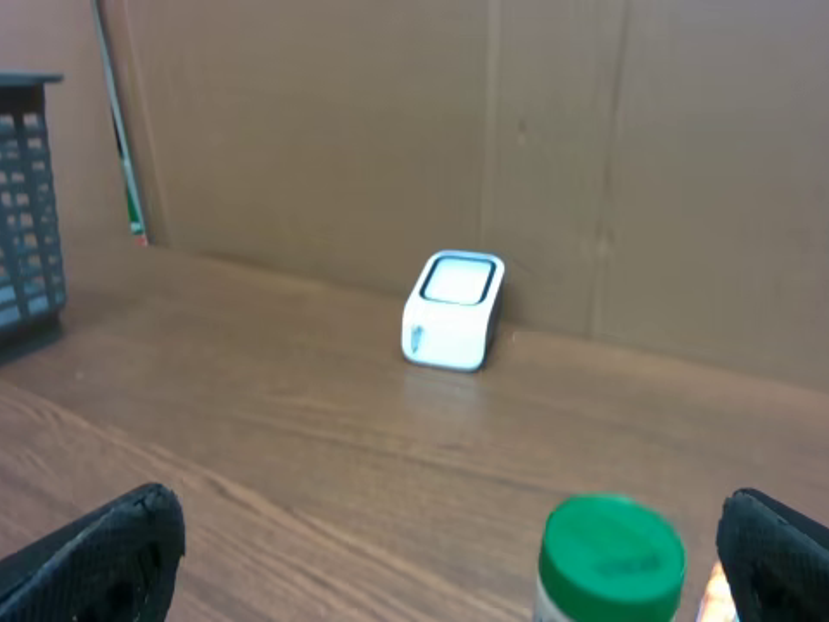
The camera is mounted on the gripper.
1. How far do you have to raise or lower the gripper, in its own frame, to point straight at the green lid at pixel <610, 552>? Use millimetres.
138 down
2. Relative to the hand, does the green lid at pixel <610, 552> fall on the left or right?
right
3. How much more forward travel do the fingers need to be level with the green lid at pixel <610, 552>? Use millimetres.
116
